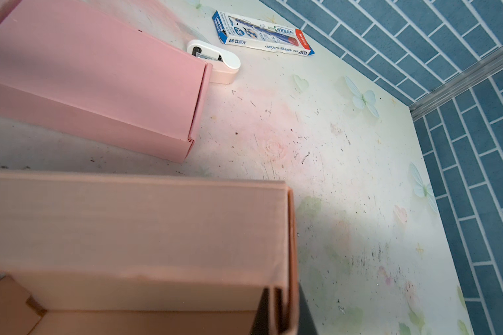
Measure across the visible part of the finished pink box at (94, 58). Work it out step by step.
Physical size ≈ 10.9 cm
Edge pixels: (59, 131), (115, 18)
Size in the image = √((115 - 59)² + (131 - 18)²) = 126 px
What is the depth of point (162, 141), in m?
0.205
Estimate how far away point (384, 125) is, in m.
0.536
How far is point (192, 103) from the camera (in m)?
0.224
